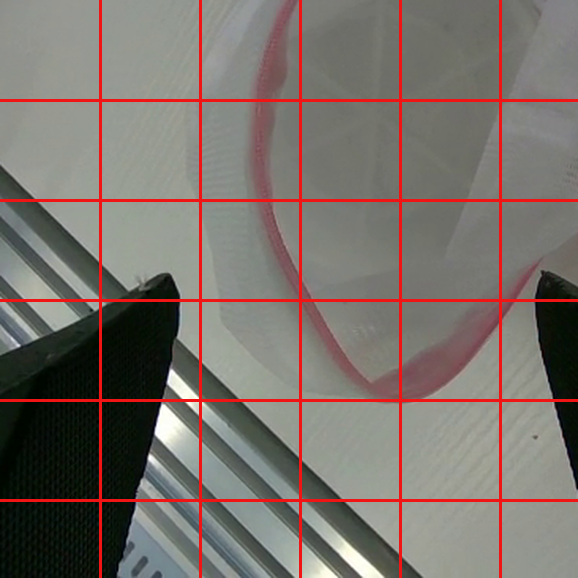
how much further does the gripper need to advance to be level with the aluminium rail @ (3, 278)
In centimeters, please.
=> ~11.9 cm.
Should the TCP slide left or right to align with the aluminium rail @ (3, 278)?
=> Left.
